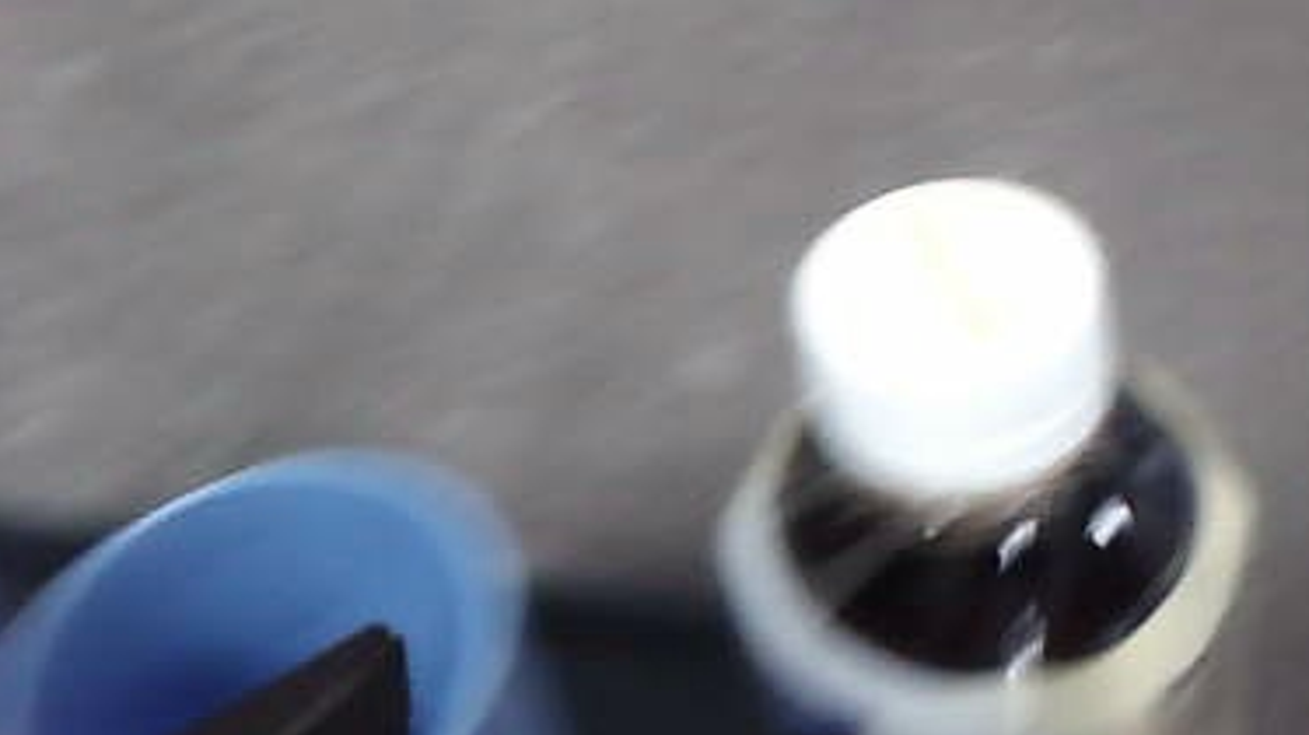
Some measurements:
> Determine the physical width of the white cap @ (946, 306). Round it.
about 0.03 m
